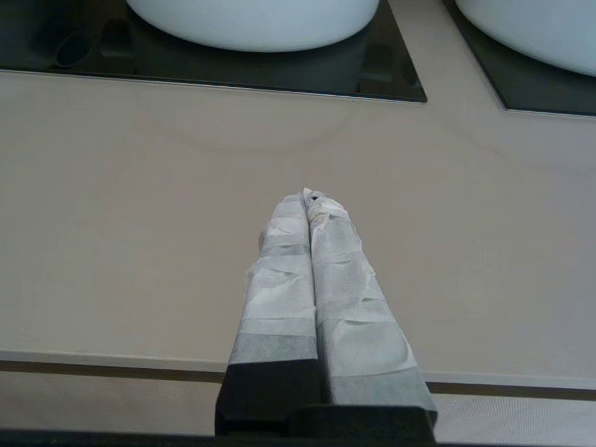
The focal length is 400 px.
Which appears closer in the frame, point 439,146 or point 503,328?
point 503,328

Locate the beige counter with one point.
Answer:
(61,217)

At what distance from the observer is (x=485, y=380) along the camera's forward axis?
24.1cm

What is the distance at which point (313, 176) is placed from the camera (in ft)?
1.069

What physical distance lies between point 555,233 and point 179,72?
0.361 m

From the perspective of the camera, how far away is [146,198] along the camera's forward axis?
29.2cm

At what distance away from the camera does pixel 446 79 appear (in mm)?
437

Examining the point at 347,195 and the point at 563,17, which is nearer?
the point at 347,195

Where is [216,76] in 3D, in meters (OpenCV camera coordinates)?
(-0.082, -0.146, 0.392)

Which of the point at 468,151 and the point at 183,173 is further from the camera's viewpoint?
the point at 468,151

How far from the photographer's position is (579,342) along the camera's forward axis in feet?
0.855

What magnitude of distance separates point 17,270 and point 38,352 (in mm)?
61

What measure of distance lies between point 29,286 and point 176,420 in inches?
4.86

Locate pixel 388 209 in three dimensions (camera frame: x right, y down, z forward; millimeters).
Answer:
(69, -11, 312)

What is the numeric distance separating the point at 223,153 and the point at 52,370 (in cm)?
19.7

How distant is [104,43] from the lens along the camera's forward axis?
1.342ft

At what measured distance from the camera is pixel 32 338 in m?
0.219

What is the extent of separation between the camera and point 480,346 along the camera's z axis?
0.823 feet
